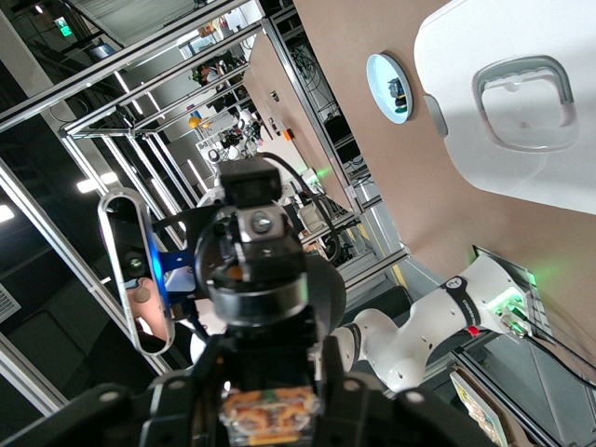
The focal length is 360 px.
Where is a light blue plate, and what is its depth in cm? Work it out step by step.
Position in the image: (384, 69)
Endpoints: (377, 54), (402, 122)
Size in the image = √((402 − 377)² + (122 − 54)²) = 72 px
Real size ≈ 17.6 cm
Distance from the camera = focal length × real size ÷ size in the image = 360 × 17.6 ÷ 72 = 88.0 cm
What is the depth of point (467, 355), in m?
1.762
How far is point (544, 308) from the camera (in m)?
0.801
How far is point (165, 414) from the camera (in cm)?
10.0
